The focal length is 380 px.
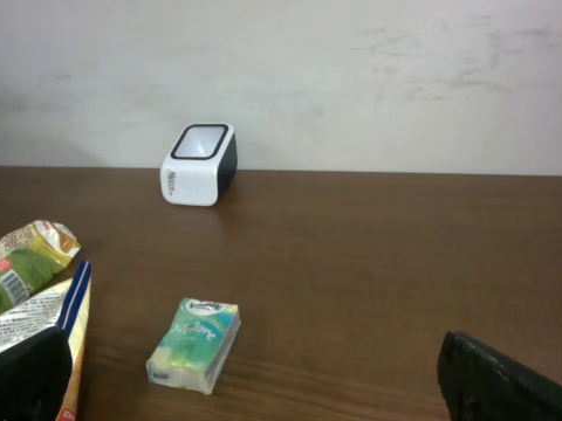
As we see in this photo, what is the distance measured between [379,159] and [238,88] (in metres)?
0.251

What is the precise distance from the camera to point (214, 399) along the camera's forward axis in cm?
27.6

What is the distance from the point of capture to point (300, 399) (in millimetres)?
275

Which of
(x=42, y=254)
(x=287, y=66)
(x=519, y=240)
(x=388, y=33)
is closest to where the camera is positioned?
(x=42, y=254)

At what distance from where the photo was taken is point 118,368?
0.302 m

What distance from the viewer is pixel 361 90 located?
56.4cm

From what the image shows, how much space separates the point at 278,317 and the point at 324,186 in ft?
0.922

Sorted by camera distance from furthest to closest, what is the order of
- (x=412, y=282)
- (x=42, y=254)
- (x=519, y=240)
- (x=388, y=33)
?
1. (x=388, y=33)
2. (x=519, y=240)
3. (x=42, y=254)
4. (x=412, y=282)

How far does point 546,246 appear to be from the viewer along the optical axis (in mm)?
425

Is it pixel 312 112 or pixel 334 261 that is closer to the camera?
pixel 334 261

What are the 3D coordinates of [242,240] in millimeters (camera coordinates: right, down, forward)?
(-48, 37, 466)

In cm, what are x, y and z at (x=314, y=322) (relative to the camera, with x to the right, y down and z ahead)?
(2.9, 9.9, 34.0)

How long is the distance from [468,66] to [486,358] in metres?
0.534

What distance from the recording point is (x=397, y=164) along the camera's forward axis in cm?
60.9

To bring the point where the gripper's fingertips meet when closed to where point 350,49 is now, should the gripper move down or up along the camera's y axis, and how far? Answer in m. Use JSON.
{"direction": "up", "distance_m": 0.260}

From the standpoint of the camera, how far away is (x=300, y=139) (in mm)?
620

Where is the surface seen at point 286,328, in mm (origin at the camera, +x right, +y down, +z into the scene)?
(4, 103, 336)

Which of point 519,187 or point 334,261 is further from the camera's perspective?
point 519,187

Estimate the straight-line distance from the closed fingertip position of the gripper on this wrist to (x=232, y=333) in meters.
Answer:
0.229

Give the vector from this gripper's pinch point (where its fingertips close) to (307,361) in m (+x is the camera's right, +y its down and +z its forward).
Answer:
(0.028, 0.086, 0.209)

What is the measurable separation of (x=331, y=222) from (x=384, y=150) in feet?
0.604

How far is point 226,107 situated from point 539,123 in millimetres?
450

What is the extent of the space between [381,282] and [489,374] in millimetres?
313

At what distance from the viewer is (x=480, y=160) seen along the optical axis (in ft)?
1.908

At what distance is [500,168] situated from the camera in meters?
0.582

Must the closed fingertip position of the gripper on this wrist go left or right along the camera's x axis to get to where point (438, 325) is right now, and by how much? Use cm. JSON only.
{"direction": "right", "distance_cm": 14.0}

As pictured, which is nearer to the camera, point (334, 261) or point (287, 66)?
point (334, 261)
